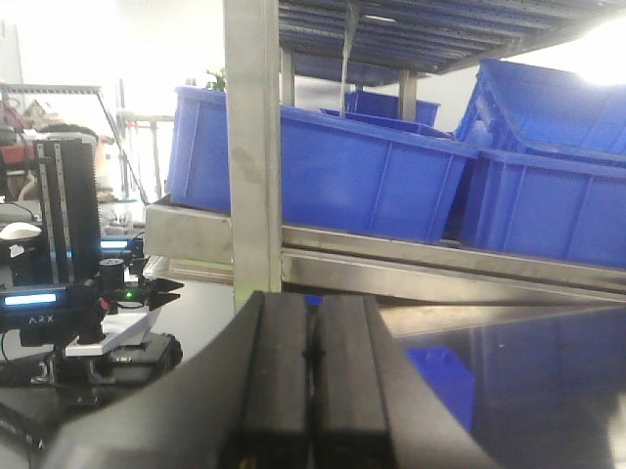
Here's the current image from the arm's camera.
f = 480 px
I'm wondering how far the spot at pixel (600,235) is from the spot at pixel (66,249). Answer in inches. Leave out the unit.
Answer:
49.3
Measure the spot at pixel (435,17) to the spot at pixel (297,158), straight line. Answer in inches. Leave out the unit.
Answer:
16.8
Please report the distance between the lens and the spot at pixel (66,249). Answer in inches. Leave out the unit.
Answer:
52.7
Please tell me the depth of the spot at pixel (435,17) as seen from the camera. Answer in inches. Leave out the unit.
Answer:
35.7
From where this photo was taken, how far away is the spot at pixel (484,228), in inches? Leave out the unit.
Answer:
28.6
